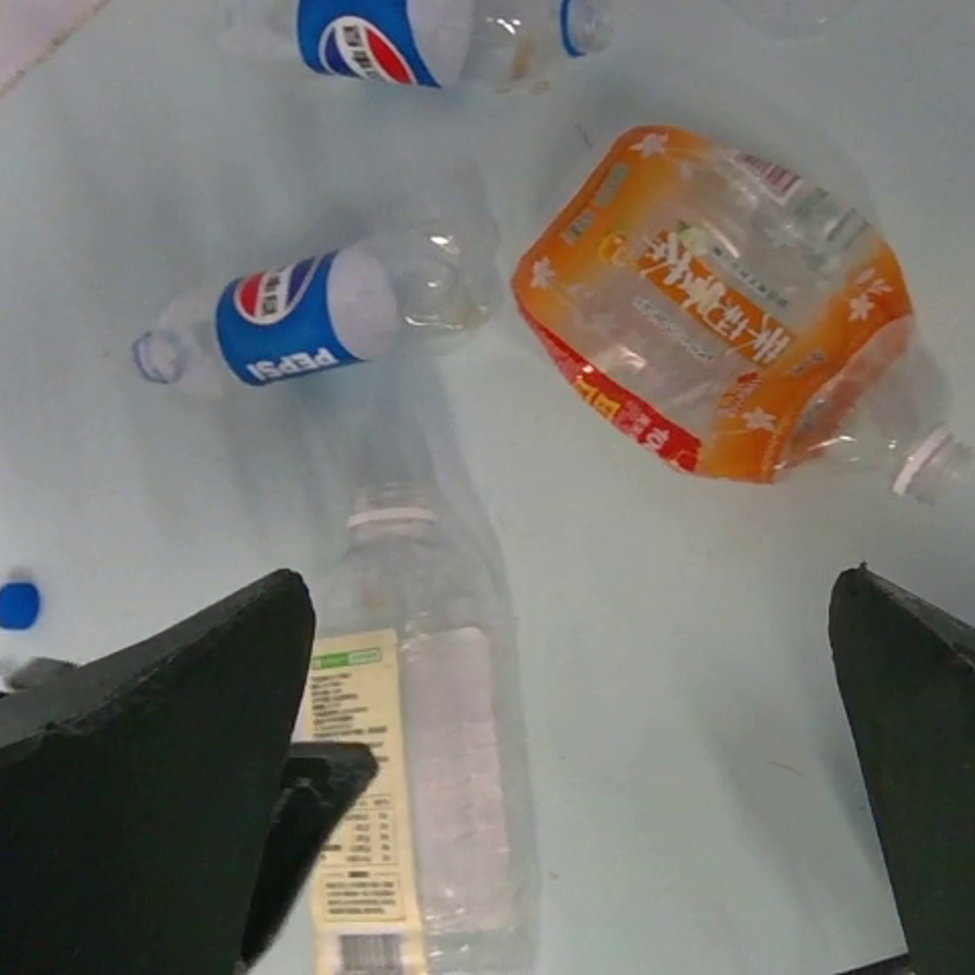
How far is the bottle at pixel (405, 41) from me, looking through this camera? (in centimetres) 43.0 cm
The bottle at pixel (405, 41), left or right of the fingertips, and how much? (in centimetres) left by 8.2 cm
